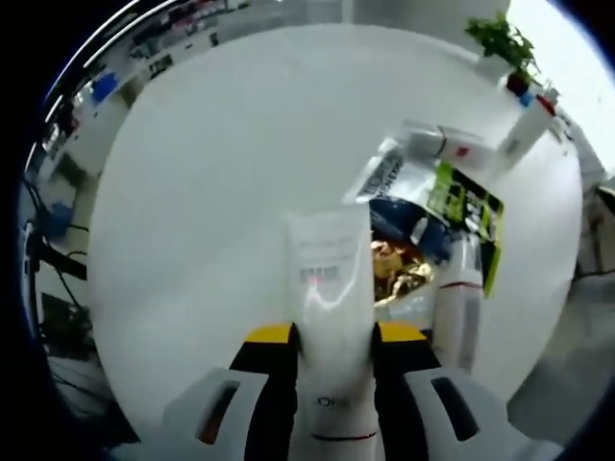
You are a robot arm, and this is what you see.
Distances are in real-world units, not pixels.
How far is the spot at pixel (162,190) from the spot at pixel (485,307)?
about 346 mm
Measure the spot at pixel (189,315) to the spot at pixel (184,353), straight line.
about 35 mm
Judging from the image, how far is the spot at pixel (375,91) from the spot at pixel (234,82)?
about 242 mm
